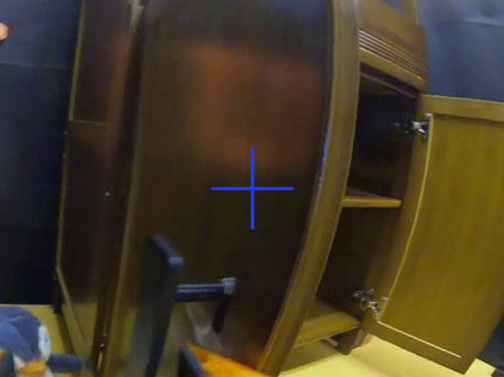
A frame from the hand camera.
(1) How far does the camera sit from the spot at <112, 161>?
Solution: around 33.3 cm
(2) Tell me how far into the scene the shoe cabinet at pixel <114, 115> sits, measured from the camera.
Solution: around 33.7 cm
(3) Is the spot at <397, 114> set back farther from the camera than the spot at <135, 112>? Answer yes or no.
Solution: yes
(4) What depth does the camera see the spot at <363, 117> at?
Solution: around 73.7 cm
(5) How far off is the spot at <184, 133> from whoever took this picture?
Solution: around 21.9 cm
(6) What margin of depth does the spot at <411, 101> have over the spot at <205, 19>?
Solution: around 44.2 cm
